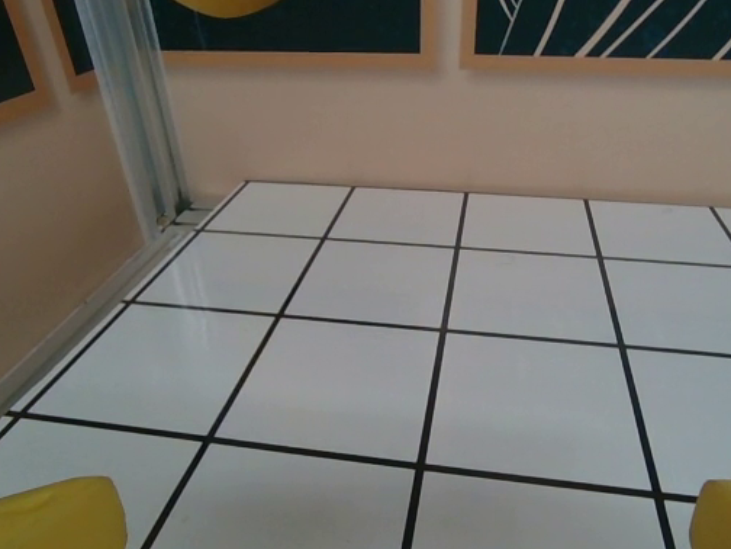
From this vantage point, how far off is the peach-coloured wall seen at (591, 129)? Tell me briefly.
Roughly 45.1 centimeters.
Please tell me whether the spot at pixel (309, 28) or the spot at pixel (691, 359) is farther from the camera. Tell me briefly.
The spot at pixel (309, 28) is further.
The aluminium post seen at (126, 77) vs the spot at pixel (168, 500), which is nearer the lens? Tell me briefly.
The closer one is the spot at pixel (168, 500).
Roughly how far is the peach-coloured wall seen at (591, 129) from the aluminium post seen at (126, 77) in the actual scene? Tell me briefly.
Approximately 37.7 centimeters.
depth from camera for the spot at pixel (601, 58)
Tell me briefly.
42.6 centimeters or so.
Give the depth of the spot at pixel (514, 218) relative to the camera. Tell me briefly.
The camera is 45.1 centimeters from the spot at pixel (514, 218).
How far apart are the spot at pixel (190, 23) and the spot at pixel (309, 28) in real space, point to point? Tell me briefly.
I'd say 9.9 centimeters.
